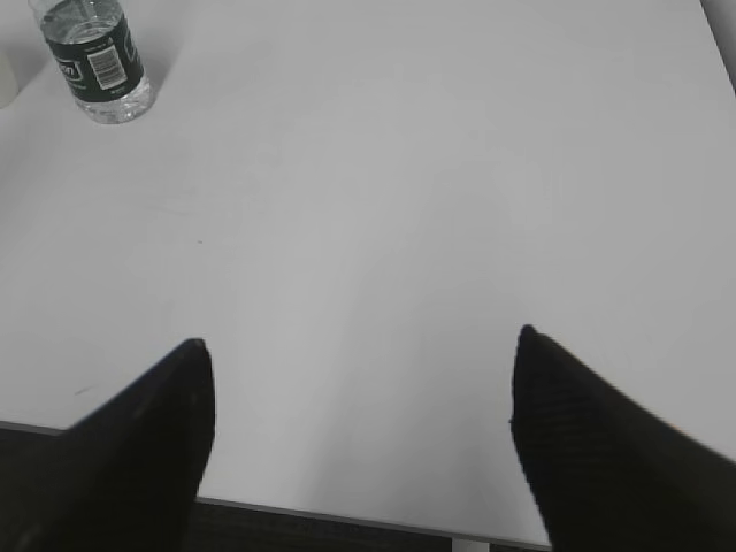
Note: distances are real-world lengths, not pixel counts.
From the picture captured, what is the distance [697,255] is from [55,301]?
440 millimetres

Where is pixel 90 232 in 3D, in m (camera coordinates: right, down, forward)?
(-0.199, -0.016, 0.403)

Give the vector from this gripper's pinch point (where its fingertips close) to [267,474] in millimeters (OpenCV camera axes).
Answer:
(-56, 95, 191)

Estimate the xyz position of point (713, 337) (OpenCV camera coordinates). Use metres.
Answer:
(0.222, 0.053, 0.368)

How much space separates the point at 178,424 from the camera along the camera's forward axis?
98 mm

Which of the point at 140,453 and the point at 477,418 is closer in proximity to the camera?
the point at 140,453

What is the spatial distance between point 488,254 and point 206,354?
0.310m

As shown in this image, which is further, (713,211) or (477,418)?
(713,211)

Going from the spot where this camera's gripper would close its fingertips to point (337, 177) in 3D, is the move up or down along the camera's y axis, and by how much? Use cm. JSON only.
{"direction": "up", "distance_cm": 8.6}

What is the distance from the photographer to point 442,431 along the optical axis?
32.8 cm

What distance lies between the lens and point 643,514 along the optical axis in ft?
0.233

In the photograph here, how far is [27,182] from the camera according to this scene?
0.429 metres

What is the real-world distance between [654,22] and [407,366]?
459mm

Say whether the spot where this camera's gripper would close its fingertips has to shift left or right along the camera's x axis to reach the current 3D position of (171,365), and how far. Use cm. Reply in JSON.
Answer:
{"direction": "left", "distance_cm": 3.5}

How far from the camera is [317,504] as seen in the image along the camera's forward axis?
11.98 inches

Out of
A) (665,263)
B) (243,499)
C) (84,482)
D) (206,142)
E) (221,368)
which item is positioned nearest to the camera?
(84,482)

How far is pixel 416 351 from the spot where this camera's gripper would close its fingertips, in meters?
0.240

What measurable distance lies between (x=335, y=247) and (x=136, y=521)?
321 mm

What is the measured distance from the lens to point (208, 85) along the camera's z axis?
498mm

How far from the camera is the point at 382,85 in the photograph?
50.5cm

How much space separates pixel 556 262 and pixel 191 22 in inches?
16.20

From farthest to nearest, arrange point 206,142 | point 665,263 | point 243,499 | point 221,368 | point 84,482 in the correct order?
point 206,142 > point 665,263 > point 221,368 > point 243,499 > point 84,482

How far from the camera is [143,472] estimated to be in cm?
8.5

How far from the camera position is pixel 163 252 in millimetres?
395

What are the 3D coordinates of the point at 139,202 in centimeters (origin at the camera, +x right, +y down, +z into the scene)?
(-17.1, -3.9, 42.0)

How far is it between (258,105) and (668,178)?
0.340m
